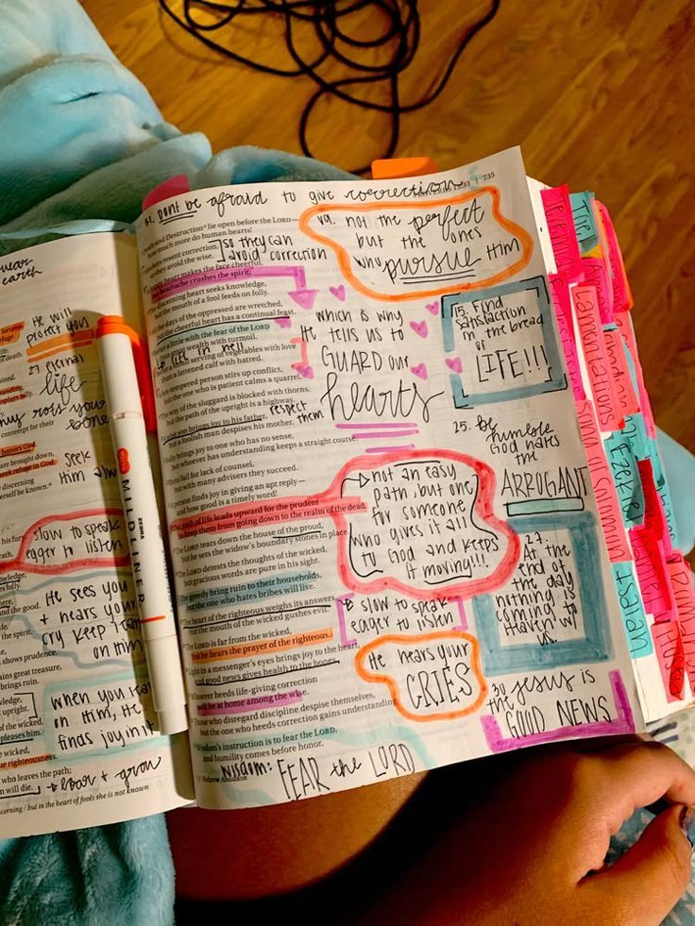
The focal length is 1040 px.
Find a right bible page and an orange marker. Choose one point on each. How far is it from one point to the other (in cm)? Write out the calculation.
Right bible page: at (374, 484), depth ~ 34.9 cm
Orange marker: at (142, 513), depth ~ 34.6 cm
Offset across the image ~ 7.8 cm
Depth offset = 34.9 - 34.6 = 0.3 cm
Straight-line distance = sqrt(offset across the image**2 + depth offset**2) = sqrt(7.8**2 + 0.3**2) = 7.8 cm
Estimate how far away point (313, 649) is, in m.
0.340
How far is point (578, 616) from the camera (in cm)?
34.5
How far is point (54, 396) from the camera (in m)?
0.360
